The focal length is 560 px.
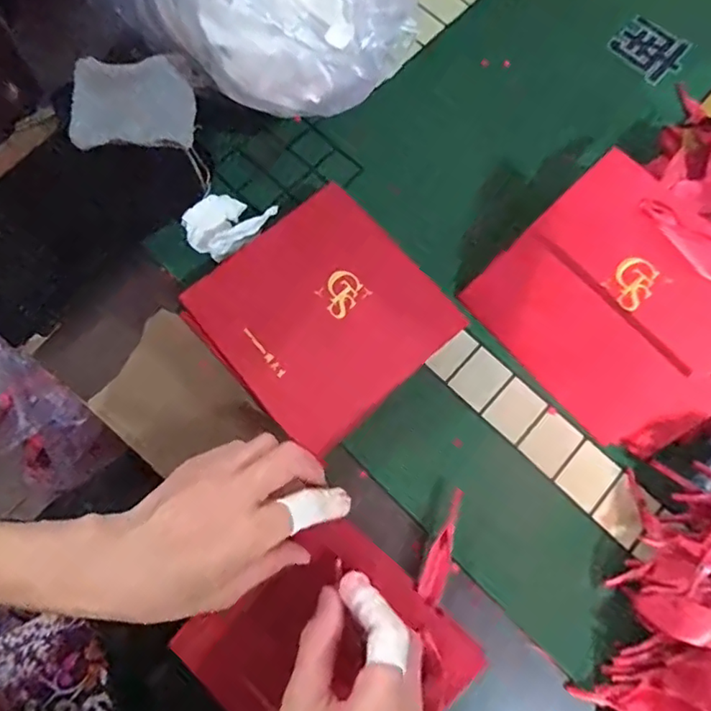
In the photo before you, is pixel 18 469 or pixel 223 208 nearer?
pixel 223 208

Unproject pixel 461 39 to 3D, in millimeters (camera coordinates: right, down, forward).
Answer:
(88, -268, 466)

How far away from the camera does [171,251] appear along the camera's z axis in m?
0.405

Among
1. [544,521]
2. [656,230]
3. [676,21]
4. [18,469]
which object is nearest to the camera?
[656,230]

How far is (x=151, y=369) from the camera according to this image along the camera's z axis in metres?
0.391

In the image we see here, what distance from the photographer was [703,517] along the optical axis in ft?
1.278

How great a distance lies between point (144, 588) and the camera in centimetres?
28.9

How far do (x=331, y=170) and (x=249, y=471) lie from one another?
24.4cm

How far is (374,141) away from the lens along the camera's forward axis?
0.437m

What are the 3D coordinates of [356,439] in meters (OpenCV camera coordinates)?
(-0.002, 0.055, 0.389)

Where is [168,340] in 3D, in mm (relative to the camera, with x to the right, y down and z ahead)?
(-135, -11, 392)

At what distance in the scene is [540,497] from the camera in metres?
0.405

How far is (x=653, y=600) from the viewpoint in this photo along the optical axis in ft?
1.214

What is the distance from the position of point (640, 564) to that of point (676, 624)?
4.0 centimetres

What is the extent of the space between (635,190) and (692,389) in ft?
0.422

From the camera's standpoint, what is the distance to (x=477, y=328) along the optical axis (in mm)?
418

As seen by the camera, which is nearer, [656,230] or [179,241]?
[656,230]

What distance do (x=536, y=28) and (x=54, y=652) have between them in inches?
25.08

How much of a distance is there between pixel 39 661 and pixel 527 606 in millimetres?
347

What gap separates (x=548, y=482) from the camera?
0.406 m

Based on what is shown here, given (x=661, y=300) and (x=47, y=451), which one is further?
(x=47, y=451)

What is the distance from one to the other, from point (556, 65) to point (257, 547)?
0.448 metres

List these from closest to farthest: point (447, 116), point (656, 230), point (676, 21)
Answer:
1. point (656, 230)
2. point (447, 116)
3. point (676, 21)
